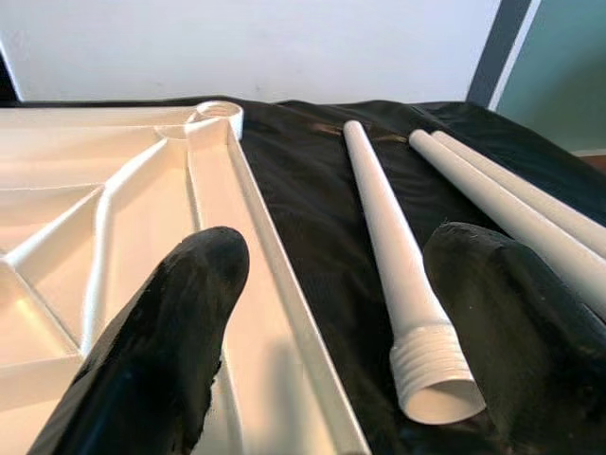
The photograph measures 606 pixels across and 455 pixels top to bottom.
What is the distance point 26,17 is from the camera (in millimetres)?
509

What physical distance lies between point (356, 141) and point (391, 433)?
0.987ft

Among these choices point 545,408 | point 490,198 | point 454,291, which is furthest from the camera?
point 490,198

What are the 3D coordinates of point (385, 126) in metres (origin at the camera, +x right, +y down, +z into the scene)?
(0.105, -0.129, 0.503)

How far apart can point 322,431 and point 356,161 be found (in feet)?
0.869

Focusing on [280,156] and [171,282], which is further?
[280,156]

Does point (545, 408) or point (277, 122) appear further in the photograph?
point (277, 122)

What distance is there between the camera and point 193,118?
0.348 meters

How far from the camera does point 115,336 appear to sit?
60 millimetres

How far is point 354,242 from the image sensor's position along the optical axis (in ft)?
0.959

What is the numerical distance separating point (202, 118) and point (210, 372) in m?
0.313

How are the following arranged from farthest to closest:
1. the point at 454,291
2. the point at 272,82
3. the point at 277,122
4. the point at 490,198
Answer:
the point at 272,82, the point at 277,122, the point at 490,198, the point at 454,291

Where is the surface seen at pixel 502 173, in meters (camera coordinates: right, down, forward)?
(0.187, -0.049, 0.363)

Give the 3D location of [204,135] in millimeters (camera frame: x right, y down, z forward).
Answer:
(-91, -81, 347)

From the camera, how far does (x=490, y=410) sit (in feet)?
0.248

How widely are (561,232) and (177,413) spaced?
0.309 meters

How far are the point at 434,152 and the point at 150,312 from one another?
15.43 inches

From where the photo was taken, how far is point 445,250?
0.093 meters

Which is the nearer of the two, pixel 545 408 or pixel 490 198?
pixel 545 408

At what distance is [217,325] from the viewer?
0.265ft

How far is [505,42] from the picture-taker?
727mm

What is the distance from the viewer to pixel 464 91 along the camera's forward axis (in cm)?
80.9
